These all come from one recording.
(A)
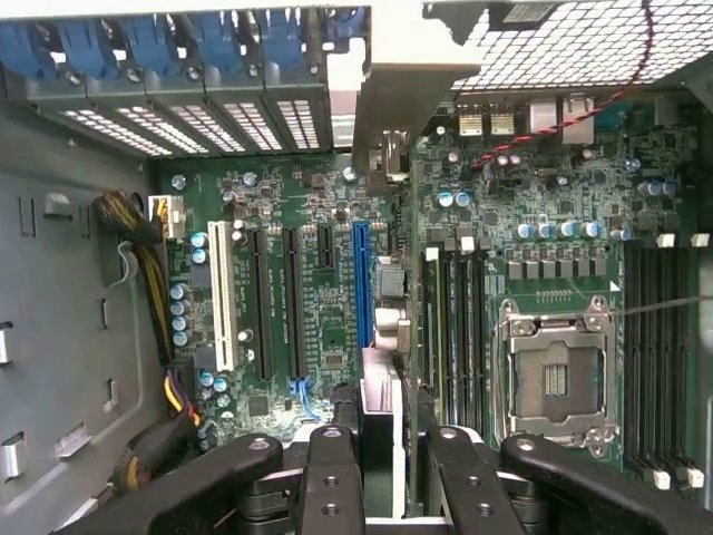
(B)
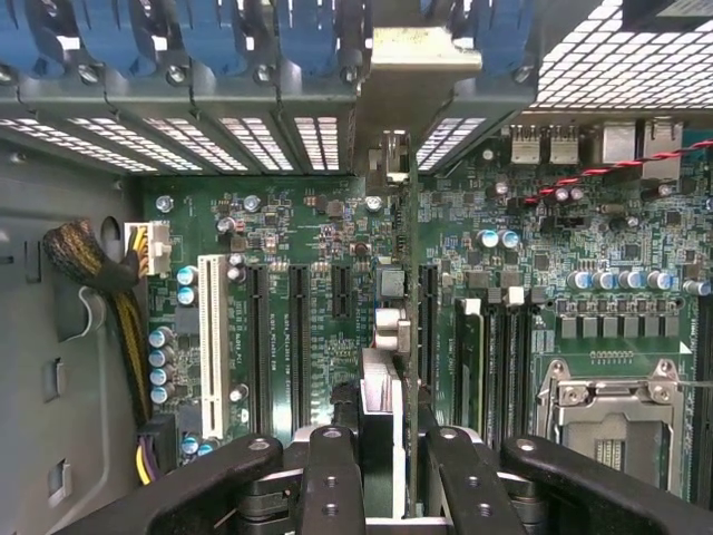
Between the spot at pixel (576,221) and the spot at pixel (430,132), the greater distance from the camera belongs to the spot at pixel (576,221).
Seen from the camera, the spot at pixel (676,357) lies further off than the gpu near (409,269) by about 92 millimetres.
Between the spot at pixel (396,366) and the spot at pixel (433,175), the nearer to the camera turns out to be the spot at pixel (396,366).
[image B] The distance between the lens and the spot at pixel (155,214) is 209 millimetres.
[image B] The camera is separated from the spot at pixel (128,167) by 184 millimetres.
